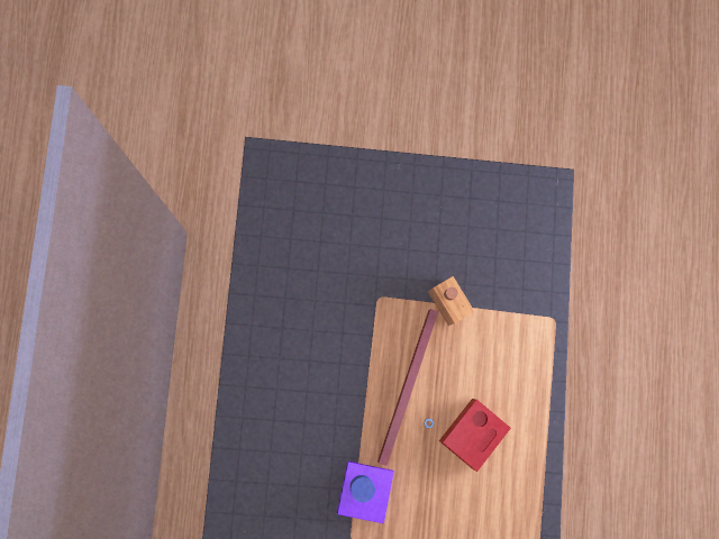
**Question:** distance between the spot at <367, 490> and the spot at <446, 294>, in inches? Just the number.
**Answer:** 11.7

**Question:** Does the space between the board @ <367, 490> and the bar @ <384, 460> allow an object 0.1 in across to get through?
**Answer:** Yes.

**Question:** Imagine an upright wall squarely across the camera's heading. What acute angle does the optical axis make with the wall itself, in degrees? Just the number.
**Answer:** 9

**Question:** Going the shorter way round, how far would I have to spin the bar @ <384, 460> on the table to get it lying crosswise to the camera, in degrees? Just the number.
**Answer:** 71

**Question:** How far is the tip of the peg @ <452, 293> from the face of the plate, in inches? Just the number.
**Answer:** 0.7

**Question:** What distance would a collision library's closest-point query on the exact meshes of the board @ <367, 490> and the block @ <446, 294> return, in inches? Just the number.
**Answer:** 9.0

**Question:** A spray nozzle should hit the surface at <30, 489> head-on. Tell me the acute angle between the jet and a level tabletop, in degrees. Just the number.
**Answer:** 0

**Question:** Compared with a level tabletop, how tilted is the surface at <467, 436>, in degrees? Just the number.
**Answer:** 0

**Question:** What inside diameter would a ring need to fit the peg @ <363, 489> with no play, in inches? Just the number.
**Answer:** 1.3

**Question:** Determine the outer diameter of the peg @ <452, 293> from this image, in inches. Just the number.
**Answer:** 0.7

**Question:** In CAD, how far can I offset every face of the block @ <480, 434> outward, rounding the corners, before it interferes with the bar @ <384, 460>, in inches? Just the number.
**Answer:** 2.5

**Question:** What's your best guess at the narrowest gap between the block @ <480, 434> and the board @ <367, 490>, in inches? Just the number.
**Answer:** 3.2

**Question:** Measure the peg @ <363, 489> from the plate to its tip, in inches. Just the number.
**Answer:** 1.2

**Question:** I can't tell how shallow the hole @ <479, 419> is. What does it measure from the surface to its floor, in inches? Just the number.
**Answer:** 0.4

